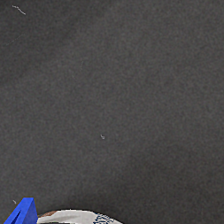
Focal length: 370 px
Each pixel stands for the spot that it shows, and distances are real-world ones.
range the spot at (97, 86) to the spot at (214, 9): 6.4 cm
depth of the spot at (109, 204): 15.8 cm
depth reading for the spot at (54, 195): 16.1 cm
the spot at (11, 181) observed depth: 16.3 cm
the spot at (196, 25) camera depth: 16.2 cm
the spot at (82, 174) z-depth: 16.1 cm
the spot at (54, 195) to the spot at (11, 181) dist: 1.9 cm
